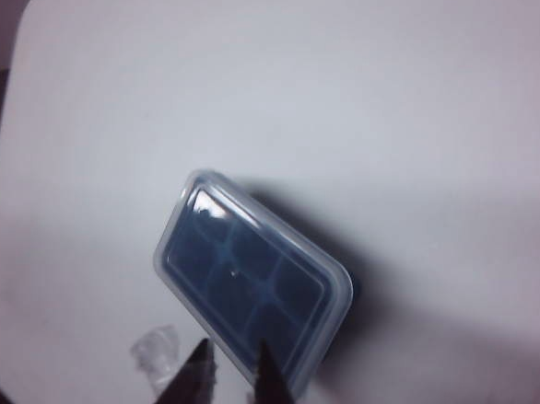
The camera sees the lid near column 249, row 276 at a depth of 20.2 cm.
